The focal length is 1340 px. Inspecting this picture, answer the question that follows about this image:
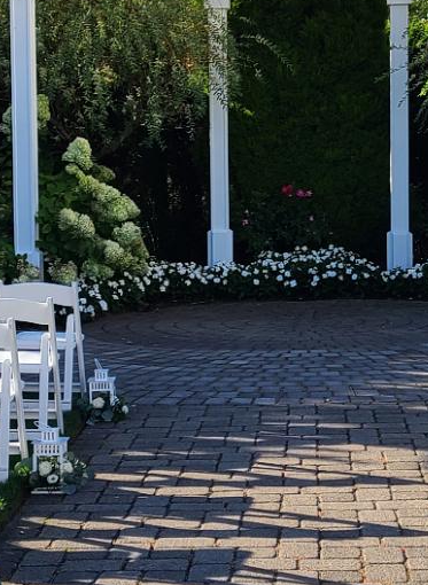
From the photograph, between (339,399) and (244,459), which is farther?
(339,399)

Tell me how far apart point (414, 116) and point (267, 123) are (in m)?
1.60

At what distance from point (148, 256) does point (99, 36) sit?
2.22 meters

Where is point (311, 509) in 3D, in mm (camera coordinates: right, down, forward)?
(412, 912, 5703)

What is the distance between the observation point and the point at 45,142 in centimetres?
1365

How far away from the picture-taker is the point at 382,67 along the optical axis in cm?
1405

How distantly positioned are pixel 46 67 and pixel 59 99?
0.57 meters

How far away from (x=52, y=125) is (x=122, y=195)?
52.6 inches

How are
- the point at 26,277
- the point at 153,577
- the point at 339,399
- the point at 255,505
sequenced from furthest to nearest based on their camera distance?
the point at 26,277, the point at 339,399, the point at 255,505, the point at 153,577

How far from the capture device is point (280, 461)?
258 inches

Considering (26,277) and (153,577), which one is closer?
(153,577)

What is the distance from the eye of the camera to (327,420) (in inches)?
295

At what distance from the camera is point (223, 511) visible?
5.72 metres

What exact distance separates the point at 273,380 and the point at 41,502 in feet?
9.93

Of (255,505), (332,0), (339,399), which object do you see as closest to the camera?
(255,505)

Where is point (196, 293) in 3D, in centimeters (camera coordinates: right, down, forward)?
(-17, 0, 1324)

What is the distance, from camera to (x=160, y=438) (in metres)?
7.07

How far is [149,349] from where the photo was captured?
10.2m

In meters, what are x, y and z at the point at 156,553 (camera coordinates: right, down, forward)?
(-0.21, 0.99, 5.18)

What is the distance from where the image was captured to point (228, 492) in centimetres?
600

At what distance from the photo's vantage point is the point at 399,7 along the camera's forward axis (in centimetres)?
1313

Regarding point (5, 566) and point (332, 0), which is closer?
point (5, 566)

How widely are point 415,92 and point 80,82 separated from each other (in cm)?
352
